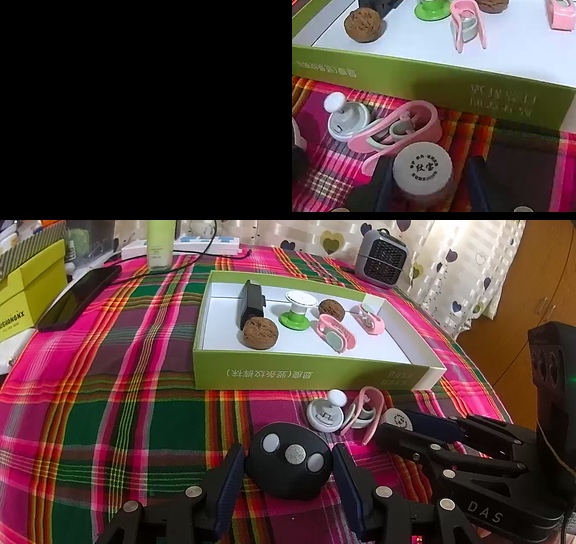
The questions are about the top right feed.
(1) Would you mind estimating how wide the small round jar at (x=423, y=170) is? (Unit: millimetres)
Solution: Around 26 mm, I'd say.
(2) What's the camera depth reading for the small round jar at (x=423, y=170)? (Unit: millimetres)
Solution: The camera is 112 mm from the small round jar at (x=423, y=170).
